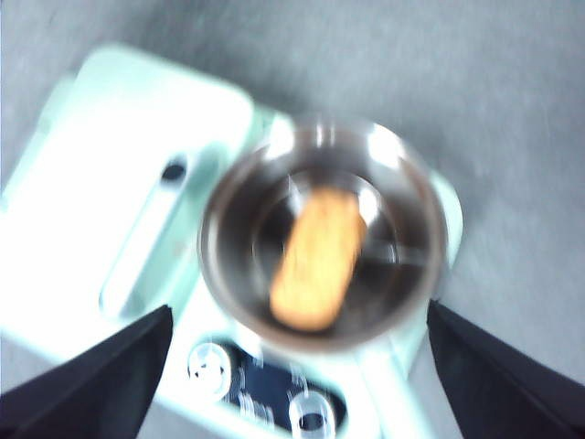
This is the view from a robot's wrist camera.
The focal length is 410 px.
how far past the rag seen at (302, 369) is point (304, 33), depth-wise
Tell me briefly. I'd need a view that shows the rag, and this one doesn't.
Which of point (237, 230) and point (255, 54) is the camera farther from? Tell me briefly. Point (255, 54) is deeper.
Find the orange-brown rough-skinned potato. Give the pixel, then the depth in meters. (316, 261), 0.253m
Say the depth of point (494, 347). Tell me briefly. Point (494, 347) sits about 0.092m away.
